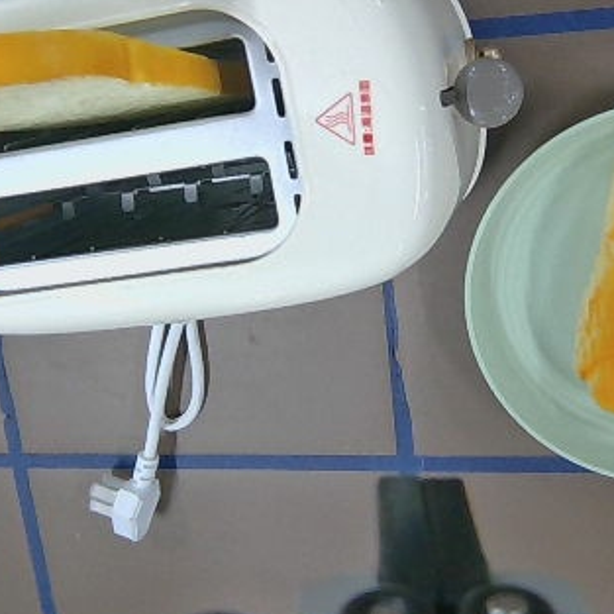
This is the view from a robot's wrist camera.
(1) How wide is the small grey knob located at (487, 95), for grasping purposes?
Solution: roughly 24 millimeters
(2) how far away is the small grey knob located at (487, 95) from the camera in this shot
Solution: roughly 316 millimeters
